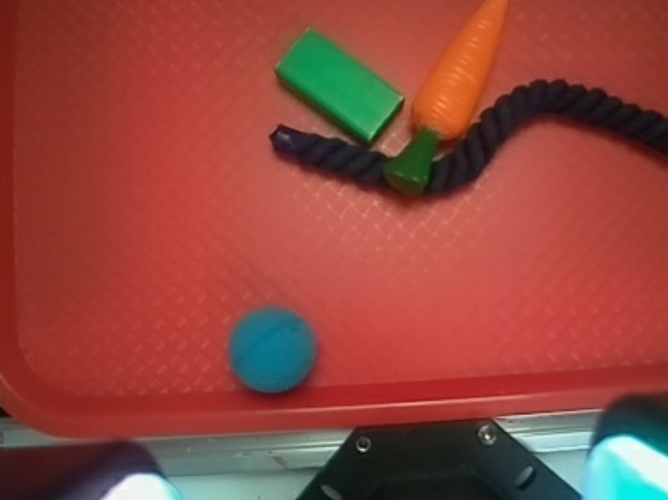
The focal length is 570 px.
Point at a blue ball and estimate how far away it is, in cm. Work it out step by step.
Pixel: (272, 350)
Opposite edges: (229, 350), (316, 350)
Span in pixels = 316 - 229 = 87 px
True span ≈ 4.0 cm
Distance from the camera = focal length × true span / span in pixels = 570 × 4.0 / 87 = 26.2 cm
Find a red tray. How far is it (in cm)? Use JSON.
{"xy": [383, 401], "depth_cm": 27.4}
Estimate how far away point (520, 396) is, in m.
0.28
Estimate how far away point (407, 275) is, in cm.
29.1
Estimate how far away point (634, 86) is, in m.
0.30
